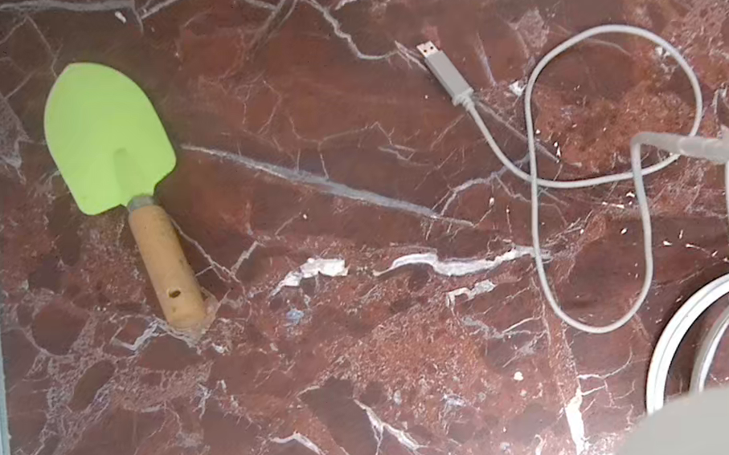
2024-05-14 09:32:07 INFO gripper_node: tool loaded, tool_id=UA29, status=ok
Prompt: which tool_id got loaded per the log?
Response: UA29

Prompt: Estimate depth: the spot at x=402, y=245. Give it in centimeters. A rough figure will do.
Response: 40 cm

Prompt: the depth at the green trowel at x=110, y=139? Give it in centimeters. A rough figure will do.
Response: 44 cm

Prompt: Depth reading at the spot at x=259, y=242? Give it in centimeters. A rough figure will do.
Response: 42 cm

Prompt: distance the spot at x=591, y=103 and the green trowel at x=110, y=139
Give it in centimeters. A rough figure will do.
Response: 33 cm

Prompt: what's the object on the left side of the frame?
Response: green trowel with a wooden handle

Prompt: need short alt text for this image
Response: Green trowel and USB cable on red marbled surface

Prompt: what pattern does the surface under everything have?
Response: It's reddish-brown and marble-like, with irregular white and grey veins.

